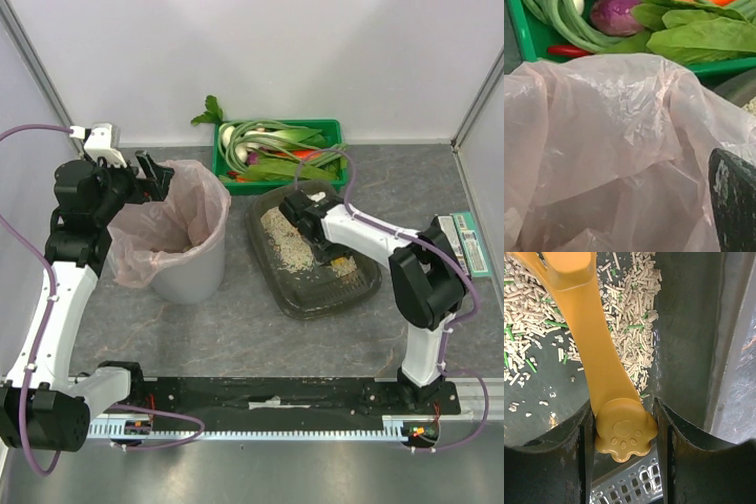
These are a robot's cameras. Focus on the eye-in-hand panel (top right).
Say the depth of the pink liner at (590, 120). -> about 225mm
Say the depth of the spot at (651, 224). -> about 293mm
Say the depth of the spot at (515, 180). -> about 240mm
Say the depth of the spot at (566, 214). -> about 320mm
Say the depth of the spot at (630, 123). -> about 226mm
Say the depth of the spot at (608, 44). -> about 526mm
